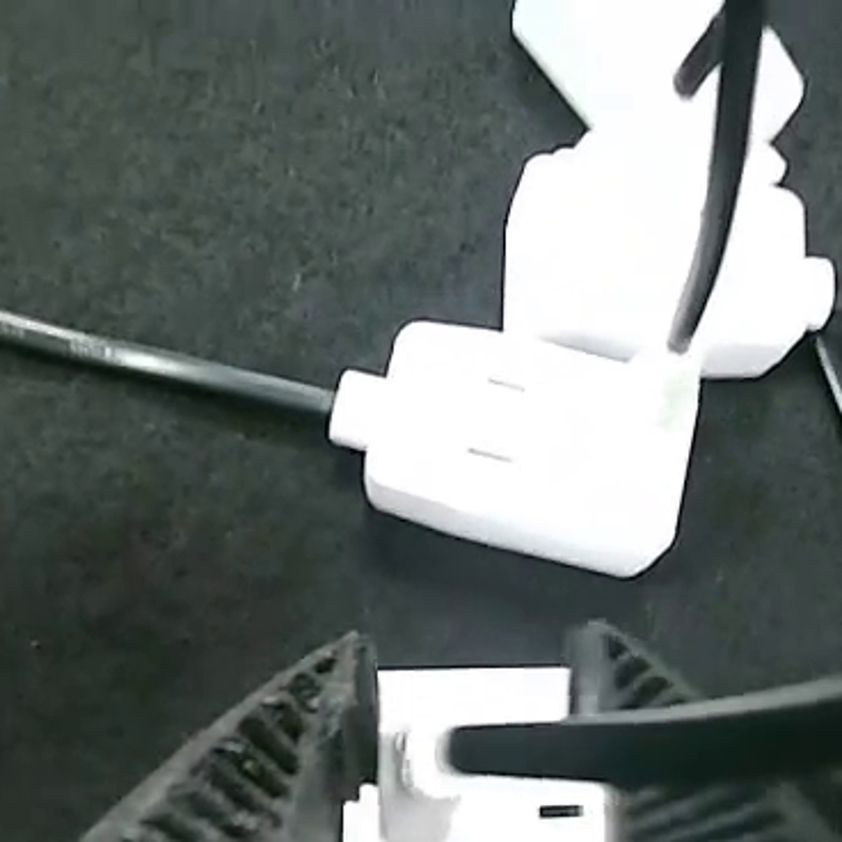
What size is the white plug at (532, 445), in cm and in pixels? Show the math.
True span ≈ 5.6 cm
Edge pixels: (335, 412), (684, 472)
Span in pixels = sqrt((684 - 335)^2 + (472 - 412)^2) = 354 px
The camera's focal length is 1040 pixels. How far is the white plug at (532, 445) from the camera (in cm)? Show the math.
Distance from the camera = focal length * true span / span in pixels = 1040 * 5.6 / 354 = 16.5 cm
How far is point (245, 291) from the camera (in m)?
0.177
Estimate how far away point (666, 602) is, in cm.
17.4
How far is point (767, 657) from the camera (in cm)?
17.4
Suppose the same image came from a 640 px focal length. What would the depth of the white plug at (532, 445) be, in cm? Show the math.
Distance from the camera = focal length * true span / span in pixels = 640 * 5.6 / 354 = 10.1 cm
